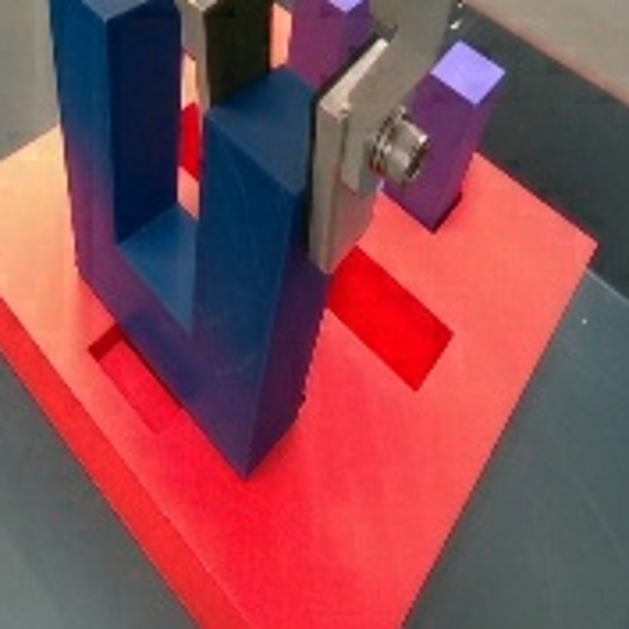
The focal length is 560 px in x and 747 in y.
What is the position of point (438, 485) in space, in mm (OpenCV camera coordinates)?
(46, 48, 214)

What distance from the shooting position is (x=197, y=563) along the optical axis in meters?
0.18

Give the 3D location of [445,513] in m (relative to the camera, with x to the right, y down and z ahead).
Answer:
(0.047, 0.054, 0.209)

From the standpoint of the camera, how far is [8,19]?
0.39 meters

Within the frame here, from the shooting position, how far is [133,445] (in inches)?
7.66

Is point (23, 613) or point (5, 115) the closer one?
point (23, 613)

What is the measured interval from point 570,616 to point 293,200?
21.5cm

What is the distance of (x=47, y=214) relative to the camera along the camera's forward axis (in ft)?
0.78

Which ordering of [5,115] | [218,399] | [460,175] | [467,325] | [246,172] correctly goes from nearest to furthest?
[246,172]
[218,399]
[467,325]
[460,175]
[5,115]

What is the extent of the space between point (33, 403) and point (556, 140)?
0.33 meters

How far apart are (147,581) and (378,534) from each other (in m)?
0.10

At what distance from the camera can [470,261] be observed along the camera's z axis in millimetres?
277

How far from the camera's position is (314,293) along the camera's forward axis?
15.8 cm

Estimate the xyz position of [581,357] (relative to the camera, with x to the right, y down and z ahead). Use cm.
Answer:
(15.2, 1.8, 33.6)

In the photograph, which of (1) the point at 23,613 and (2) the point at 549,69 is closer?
(1) the point at 23,613

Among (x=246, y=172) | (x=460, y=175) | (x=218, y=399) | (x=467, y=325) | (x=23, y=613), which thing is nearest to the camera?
(x=246, y=172)

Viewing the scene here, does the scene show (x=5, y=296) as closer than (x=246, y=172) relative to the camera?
No

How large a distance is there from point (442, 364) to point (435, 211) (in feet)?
0.21

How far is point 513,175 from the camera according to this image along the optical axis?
0.39m

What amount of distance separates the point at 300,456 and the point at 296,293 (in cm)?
7.3

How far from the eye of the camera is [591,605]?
10.38 inches

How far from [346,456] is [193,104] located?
0.17 meters

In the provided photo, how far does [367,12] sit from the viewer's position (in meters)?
0.28
